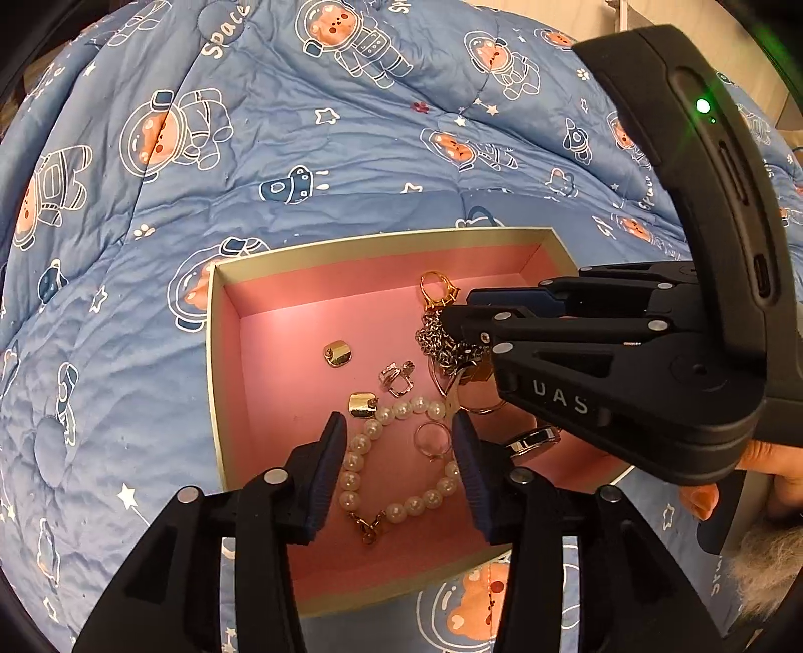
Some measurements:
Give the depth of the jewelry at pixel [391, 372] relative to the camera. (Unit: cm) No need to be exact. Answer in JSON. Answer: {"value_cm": 16}
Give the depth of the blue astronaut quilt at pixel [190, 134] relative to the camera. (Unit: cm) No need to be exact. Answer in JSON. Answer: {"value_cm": 17}
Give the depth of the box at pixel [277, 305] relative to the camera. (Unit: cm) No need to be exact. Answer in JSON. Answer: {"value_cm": 16}
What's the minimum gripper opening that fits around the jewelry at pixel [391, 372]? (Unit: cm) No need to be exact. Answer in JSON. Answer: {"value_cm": 2}
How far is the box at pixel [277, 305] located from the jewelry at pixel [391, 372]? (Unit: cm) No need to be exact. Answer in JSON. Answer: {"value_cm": 7}
